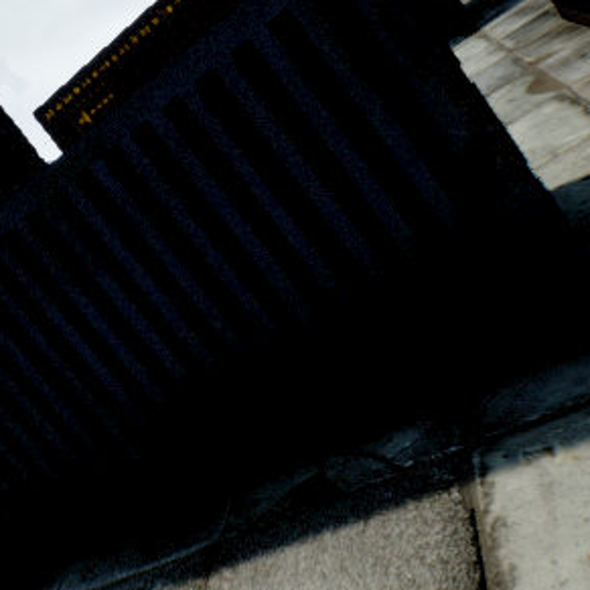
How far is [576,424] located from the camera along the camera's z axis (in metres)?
4.08

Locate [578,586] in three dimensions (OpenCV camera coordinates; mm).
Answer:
(1182, 1246, 3292)

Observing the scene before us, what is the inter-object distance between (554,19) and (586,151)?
688 centimetres

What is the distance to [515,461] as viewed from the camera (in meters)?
4.11

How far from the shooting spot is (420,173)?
13.9 ft

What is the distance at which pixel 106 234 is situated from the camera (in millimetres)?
4691

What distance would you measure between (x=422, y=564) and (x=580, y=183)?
409 cm

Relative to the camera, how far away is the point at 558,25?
471 inches

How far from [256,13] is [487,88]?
27.6 ft

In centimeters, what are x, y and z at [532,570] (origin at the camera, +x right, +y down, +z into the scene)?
(105, 126, 348)

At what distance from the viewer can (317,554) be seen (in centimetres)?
439

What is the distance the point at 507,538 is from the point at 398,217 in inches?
74.9

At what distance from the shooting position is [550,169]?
23.5 ft

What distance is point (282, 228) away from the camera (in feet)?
14.8

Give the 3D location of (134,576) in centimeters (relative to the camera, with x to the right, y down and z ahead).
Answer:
(-135, 225, 536)

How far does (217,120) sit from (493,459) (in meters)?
2.66

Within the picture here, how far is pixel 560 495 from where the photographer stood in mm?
3747

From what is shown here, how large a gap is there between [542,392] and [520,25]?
1175 cm
